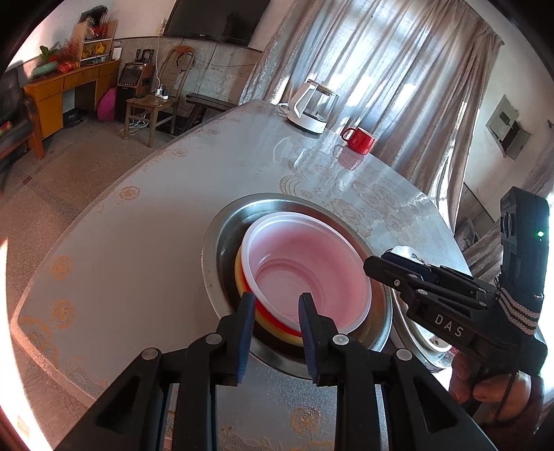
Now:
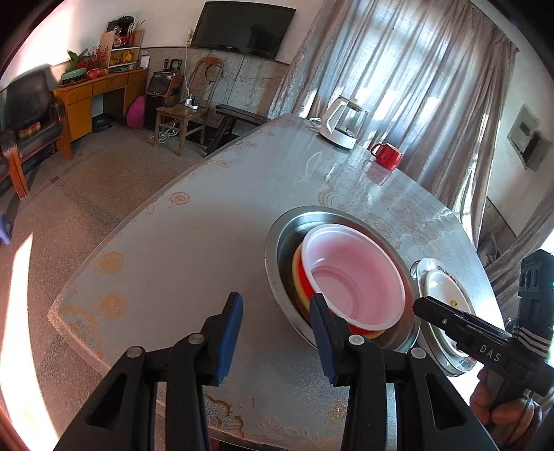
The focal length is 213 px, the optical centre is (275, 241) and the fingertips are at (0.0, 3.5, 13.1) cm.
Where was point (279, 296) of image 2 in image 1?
[216, 302]
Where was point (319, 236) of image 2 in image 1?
[267, 227]
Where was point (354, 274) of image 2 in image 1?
[314, 266]
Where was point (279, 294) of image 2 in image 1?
[215, 298]
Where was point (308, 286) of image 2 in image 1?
[247, 286]
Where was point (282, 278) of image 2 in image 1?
[221, 279]
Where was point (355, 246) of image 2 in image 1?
[311, 236]
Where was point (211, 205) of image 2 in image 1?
[162, 198]
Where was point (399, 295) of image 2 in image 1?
[364, 287]
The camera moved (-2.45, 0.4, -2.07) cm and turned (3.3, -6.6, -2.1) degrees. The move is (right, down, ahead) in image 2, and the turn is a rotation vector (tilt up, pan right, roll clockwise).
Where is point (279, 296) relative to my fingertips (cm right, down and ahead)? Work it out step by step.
Match in image 1: (216, 302)
Lens distortion: too large to triangulate
Estimated depth: about 14.1 cm
Right of the camera = (x - centre x) * depth / focal length = (279 - 275) * 14.1 / 213 = 0.3 cm
Down from the camera = (y - centre y) * depth / focal length = (296 - 241) * 14.1 / 213 = 3.6 cm
From the fingertips = (right, down, depth) - fingertips = (0.3, 3.6, 14.1) - (0.0, 3.5, 13.1) = (0.3, 0.1, 1.0) cm
Would closing now pinch that exact spot? maybe
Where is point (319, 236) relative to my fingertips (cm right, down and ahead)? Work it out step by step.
Match in image 1: (267, 227)
Lens distortion: small
Corrected for the turn = (267, 227) rotated by (-3.3, 6.6, 2.1) degrees = (292, 239)
Shift in x = 292 - 319 = -27 px
Pixels from centre = 292 - 275 = 17 px
Depth = (focal length * move right - pixels from centre * move ahead) / shift = (213 * (-2.45) - 17 * (-2.07)) / (-27) = (-521.85 - (-35.19)) / (-27) = -486.66 / (-27) = 18.0 cm
Right of the camera = (x - centre x) * depth / focal length = (319 - 275) * 18.0 / 213 = 3.7 cm
Down from the camera = (y - centre y) * depth / focal length = (236 - 241) * 18.0 / 213 = -0.4 cm
From the fingertips = (right, down, depth) - fingertips = (3.7, -0.4, 18.0) - (0.0, 3.5, 13.1) = (3.7, -3.9, 4.9) cm
Would closing now pinch that exact spot? no
